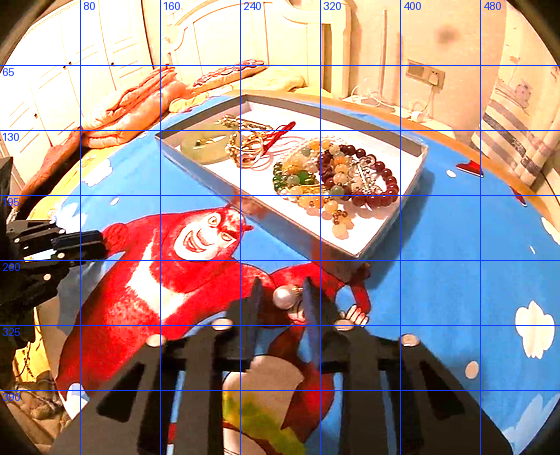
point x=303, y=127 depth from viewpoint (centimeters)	26.3
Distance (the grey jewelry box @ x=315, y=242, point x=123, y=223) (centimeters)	19.1
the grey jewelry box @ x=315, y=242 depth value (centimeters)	11.9
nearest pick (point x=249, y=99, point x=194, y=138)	point x=194, y=138
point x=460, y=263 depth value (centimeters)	12.6
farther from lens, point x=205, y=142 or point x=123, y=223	point x=205, y=142
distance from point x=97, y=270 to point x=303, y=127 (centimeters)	29.1
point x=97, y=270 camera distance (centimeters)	14.4
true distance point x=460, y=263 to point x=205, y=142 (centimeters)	30.9
